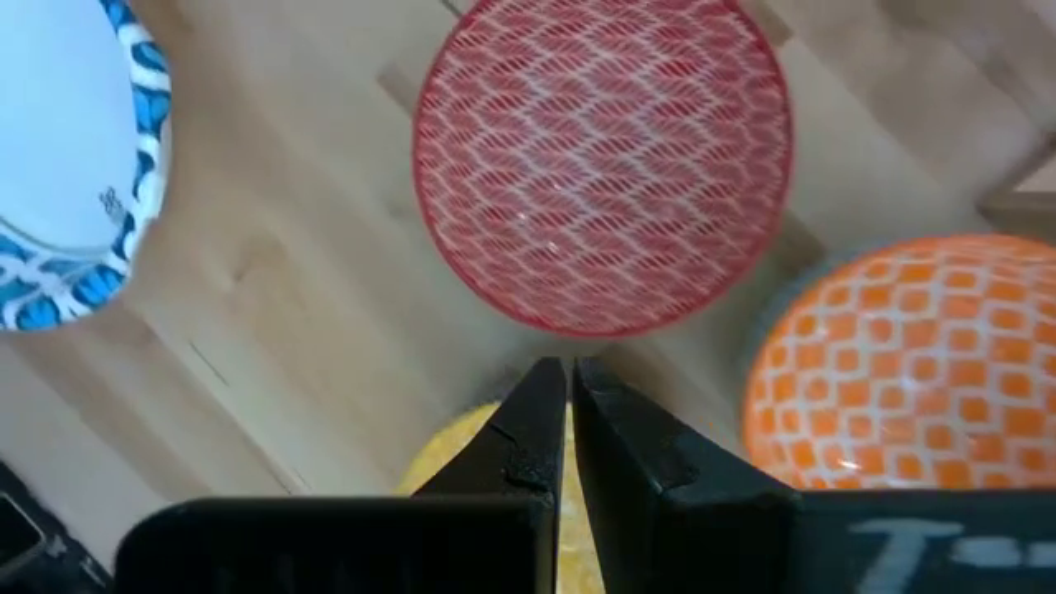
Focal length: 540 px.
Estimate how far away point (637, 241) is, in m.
0.17
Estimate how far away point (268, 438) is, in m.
0.28
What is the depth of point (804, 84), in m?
0.20
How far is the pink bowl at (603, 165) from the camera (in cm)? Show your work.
Real size ≈ 12.0 cm
Edges: (413, 168), (791, 168)
Size in the image = 791 − 413 = 378 px
Distance from the camera = focal length × real size / size in the image = 540 × 12.0 / 378 = 17.1 cm
